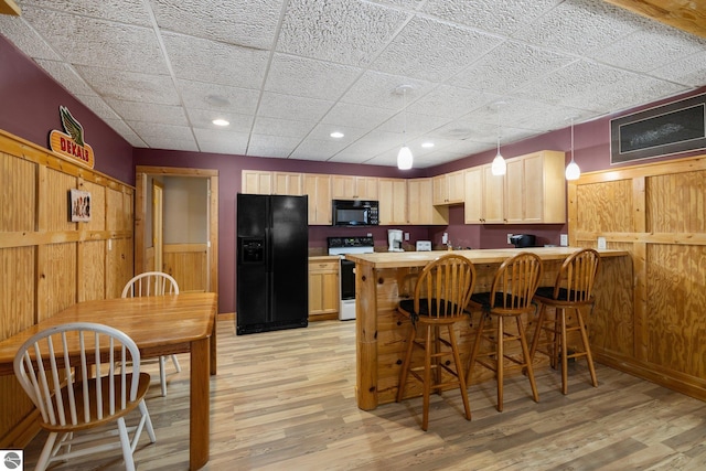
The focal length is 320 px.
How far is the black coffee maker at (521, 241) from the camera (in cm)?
386.5
